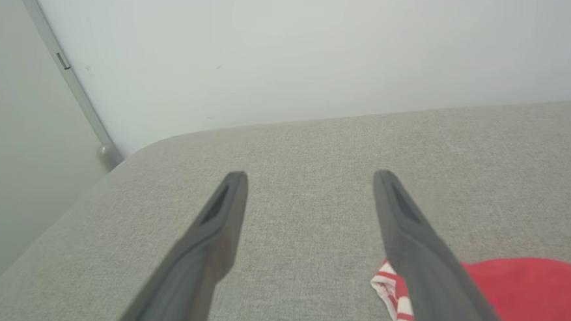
Compared with point (457, 292), point (415, 13) is farther from the lens by 0.474 metres.
Along the camera's viewing axis, point (107, 13) is 0.671 metres out.
The real-world distance between point (457, 292) and point (87, 150) is approximately 0.903 metres.
As for point (87, 150) and point (433, 312), the farther away is point (87, 150).
From where the picture was taken, point (3, 158) is about 0.630 metres away.
Point (320, 62) sits 0.625 metres from the camera.
